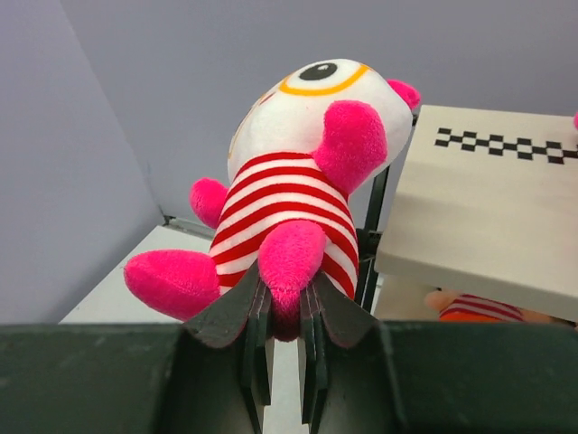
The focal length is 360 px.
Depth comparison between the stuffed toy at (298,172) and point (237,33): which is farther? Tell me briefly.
That would be point (237,33).
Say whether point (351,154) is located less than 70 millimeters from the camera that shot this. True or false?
false
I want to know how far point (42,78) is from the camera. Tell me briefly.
666 millimeters.
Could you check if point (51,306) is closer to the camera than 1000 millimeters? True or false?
true
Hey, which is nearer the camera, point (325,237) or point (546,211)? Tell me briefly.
Point (325,237) is closer.
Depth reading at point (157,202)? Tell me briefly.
It's 1004 millimeters away.
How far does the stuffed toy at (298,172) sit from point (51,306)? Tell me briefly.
Looks like 837 millimeters.
